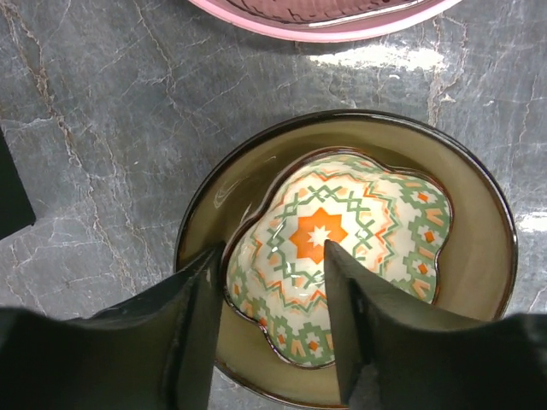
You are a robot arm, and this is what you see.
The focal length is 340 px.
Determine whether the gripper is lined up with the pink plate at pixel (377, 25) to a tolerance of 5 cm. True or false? False.
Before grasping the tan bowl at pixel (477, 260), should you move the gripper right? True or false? True.
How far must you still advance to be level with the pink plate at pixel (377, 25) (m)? 0.056 m more.
